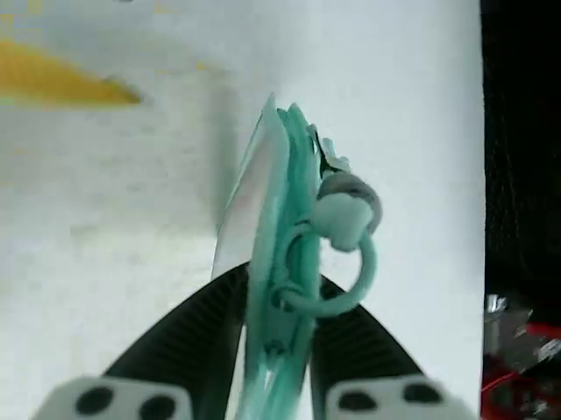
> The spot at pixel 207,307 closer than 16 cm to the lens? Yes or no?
yes
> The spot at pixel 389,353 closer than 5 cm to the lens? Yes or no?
no
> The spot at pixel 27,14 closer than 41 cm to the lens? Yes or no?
yes
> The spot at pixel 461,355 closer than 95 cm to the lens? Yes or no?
yes
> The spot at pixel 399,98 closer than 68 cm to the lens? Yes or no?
yes
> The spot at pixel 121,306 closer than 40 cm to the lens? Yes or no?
yes
